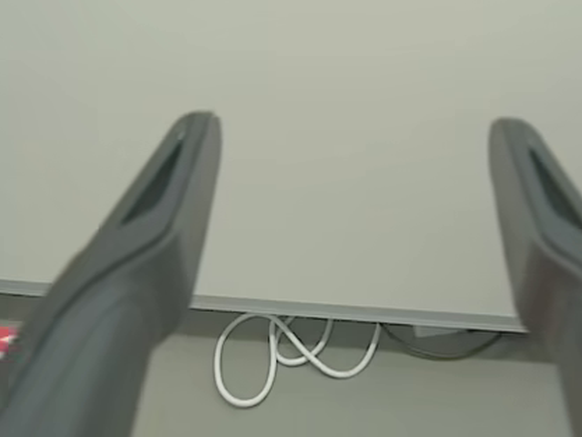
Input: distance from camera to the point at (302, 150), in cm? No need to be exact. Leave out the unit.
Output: 75
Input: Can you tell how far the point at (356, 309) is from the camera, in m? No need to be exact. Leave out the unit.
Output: 0.84
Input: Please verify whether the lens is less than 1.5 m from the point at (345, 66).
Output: yes
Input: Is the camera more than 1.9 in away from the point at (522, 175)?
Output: yes
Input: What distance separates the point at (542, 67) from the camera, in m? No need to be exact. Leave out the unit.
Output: 0.64
